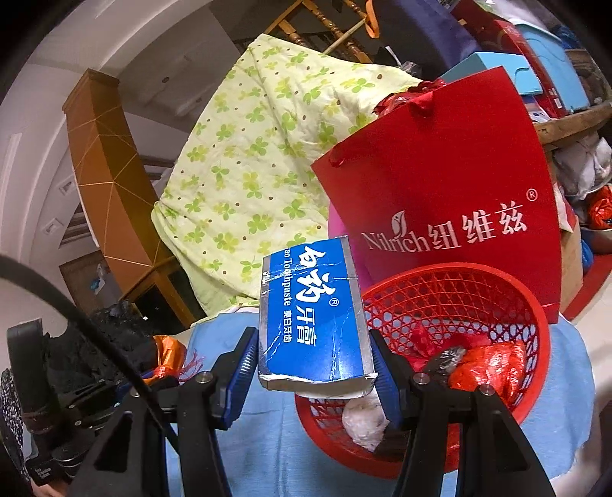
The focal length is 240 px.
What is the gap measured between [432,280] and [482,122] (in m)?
0.20

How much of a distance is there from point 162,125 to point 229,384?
368.4 cm

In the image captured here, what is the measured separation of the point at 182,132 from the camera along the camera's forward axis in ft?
9.39

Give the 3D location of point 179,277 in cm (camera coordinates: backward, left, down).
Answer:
(-122.2, 75.7, 5.7)

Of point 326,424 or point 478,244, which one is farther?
point 478,244

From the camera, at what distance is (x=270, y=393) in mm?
414

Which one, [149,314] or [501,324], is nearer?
[501,324]

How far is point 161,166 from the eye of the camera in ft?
11.22

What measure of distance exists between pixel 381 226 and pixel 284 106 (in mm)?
821

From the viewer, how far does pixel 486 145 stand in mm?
154

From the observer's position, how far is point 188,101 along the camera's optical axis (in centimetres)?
241.5

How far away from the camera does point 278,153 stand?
1.05 m

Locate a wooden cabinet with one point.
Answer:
(99, 168)

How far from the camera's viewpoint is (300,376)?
0.10m

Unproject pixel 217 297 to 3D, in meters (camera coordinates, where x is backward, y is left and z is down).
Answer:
(-1.255, 0.518, 0.166)

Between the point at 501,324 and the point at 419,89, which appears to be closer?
the point at 501,324

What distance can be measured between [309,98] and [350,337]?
84.9cm

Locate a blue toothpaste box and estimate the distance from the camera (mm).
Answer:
(312, 317), 114 mm

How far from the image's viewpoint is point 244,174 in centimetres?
109.7
